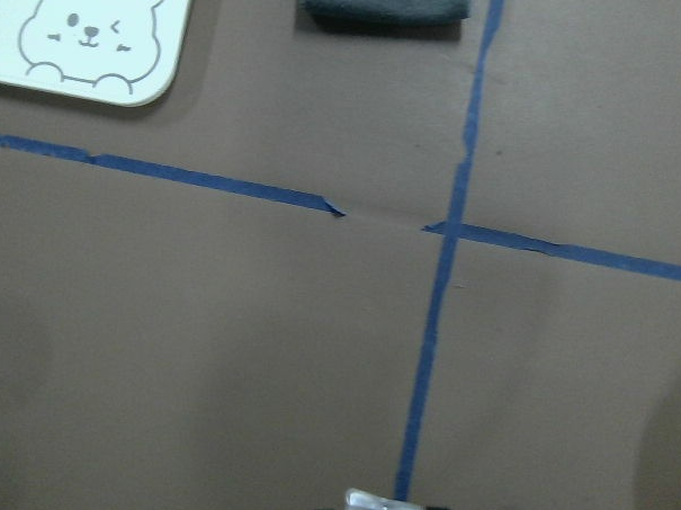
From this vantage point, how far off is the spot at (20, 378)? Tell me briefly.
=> The spot at (20, 378) lies at roughly 359 millimetres from the camera.
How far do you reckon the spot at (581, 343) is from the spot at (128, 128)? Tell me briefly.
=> The Euclidean distance from the spot at (581, 343) to the spot at (128, 128) measures 337 millimetres.
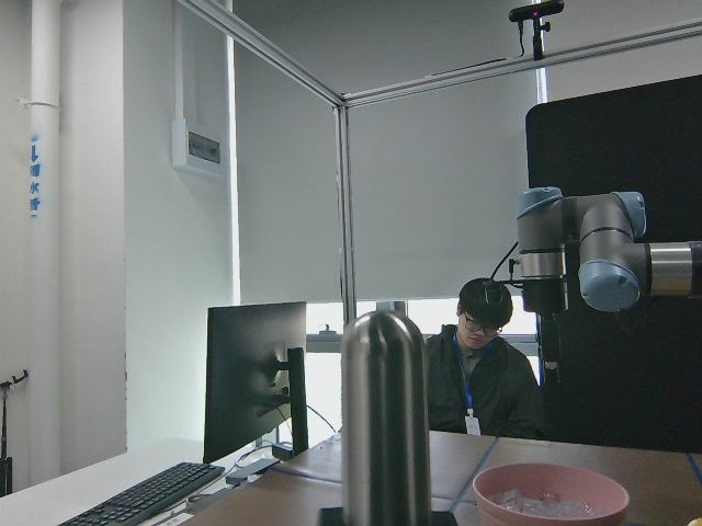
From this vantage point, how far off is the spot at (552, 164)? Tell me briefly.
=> The spot at (552, 164) lies at roughly 2167 millimetres from the camera.
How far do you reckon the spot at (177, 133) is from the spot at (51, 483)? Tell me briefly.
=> The Euclidean distance from the spot at (177, 133) to the spot at (51, 483) measures 1801 millimetres.
